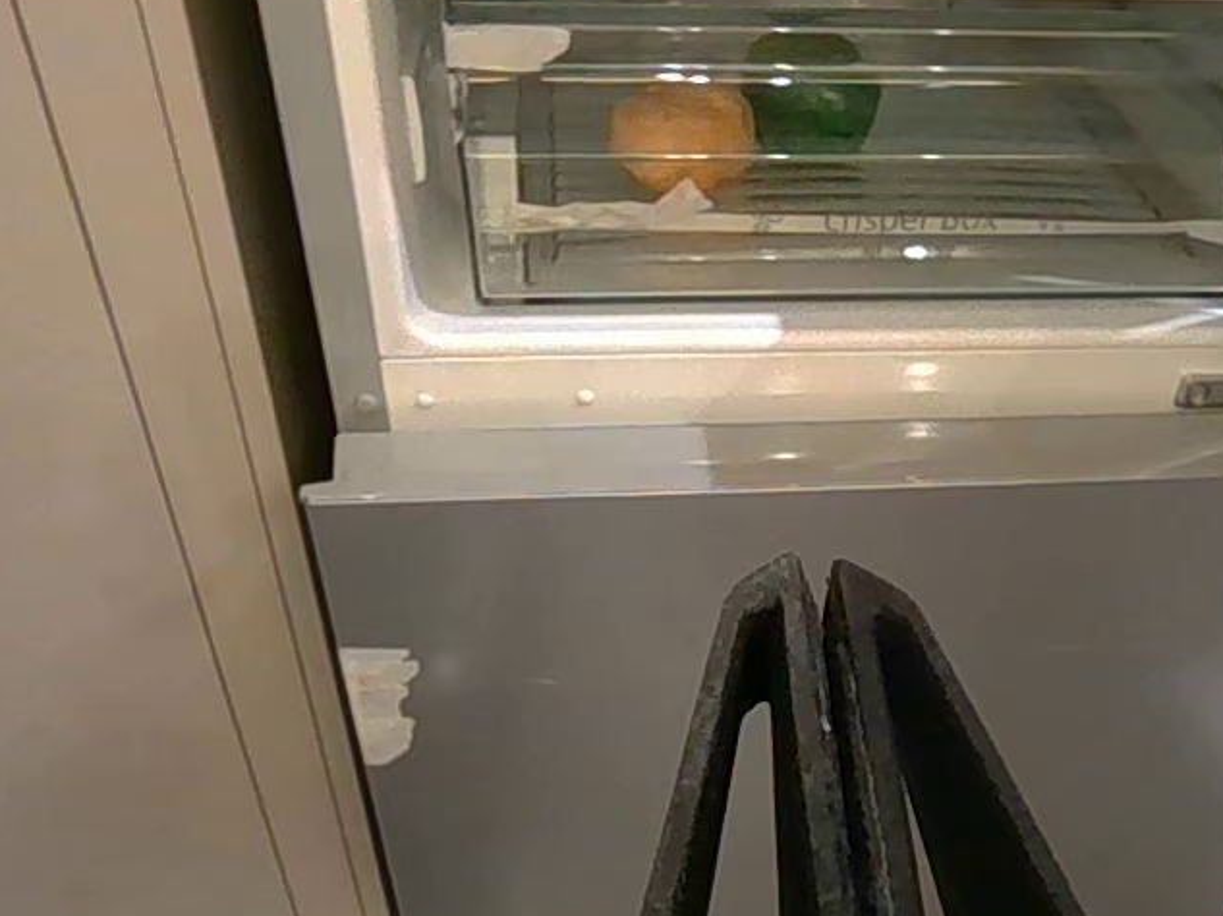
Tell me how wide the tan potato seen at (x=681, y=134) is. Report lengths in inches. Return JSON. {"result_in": 1.9}
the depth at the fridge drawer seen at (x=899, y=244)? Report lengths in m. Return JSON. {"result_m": 0.669}
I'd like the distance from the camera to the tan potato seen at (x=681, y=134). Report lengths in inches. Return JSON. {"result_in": 24.2}
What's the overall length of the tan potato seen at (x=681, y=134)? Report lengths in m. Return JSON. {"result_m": 0.073}
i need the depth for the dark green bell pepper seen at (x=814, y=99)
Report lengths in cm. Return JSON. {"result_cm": 61.5}
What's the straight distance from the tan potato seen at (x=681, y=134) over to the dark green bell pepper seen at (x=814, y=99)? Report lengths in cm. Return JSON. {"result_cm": 6.8}
